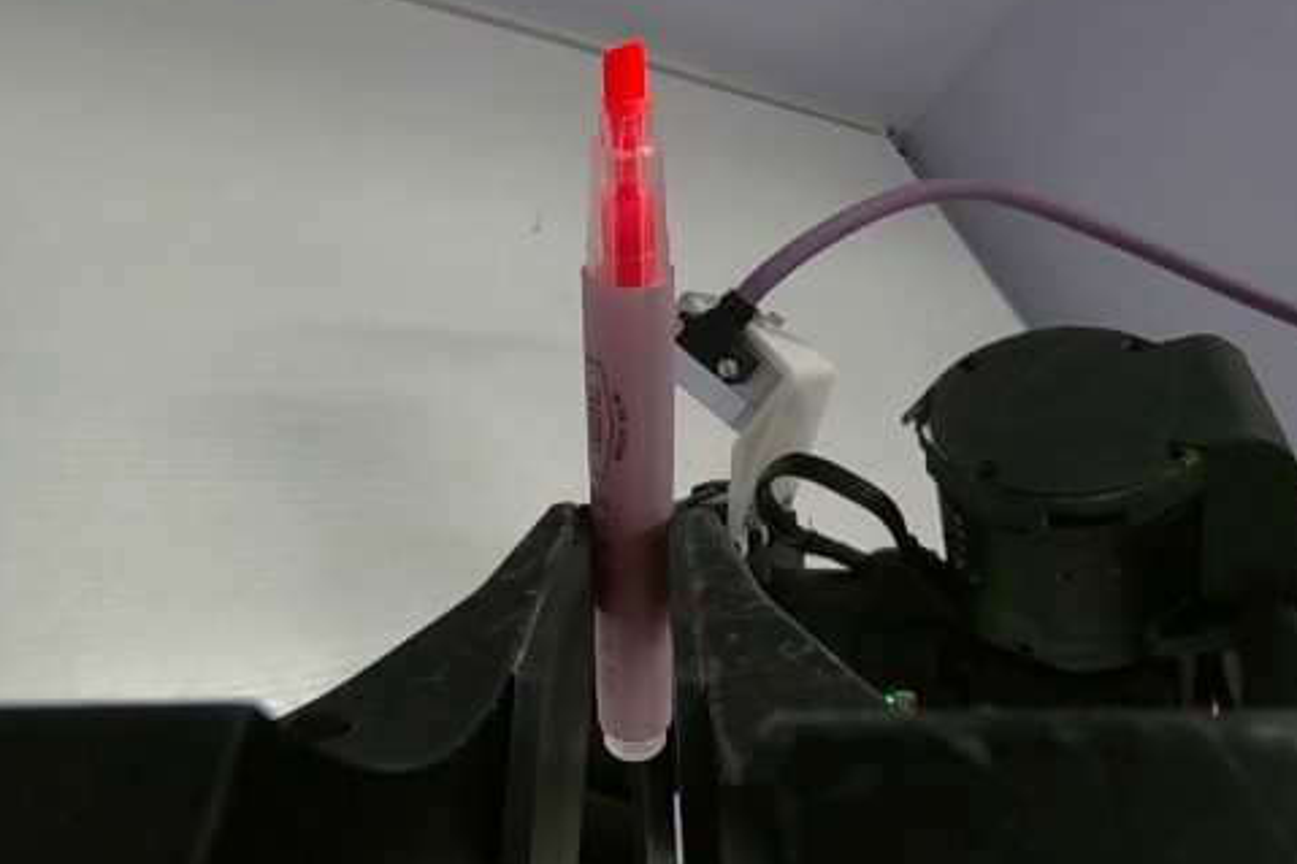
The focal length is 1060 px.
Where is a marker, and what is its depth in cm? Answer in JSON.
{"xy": [626, 274], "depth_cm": 12.1}
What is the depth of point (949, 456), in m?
0.212
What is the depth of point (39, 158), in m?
0.406
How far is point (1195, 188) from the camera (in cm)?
81.2
